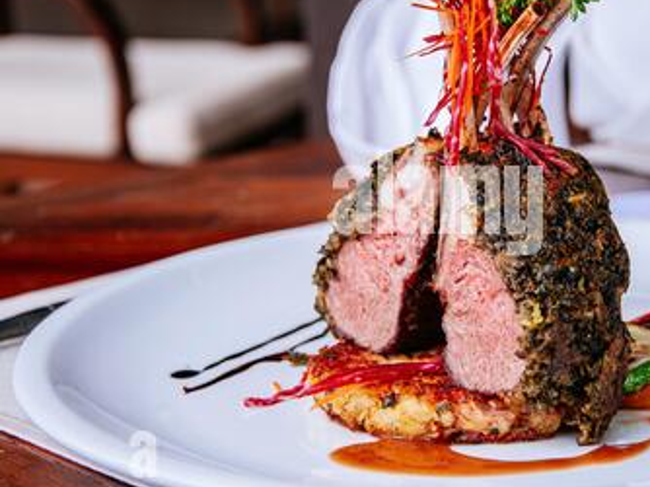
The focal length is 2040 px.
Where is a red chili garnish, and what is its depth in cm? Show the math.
Position in the image: (351, 378)
Edges: (244, 402), (442, 361)
Span in pixels = √((442 − 244)² + (402 − 361)²) = 202 px
Real span ≈ 5.9 cm
Distance = focal length × real span ÷ span in pixels = 2040 × 5.9 ÷ 202 = 59.6 cm
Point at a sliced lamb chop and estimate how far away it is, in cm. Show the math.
Position in the image: (540, 299)
Edges: (505, 143), (582, 439)
Span in pixels = √((582 − 505)² + (439 − 143)²) = 306 px
Real span ≈ 8.6 cm
Distance = focal length × real span ÷ span in pixels = 2040 × 8.6 ÷ 306 = 57.3 cm
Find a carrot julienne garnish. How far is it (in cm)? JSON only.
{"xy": [487, 47], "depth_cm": 58.9}
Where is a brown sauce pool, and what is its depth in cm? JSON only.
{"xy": [471, 464], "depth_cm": 55.0}
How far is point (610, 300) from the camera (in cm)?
58.8
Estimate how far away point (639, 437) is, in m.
0.567
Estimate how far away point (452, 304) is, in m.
0.588
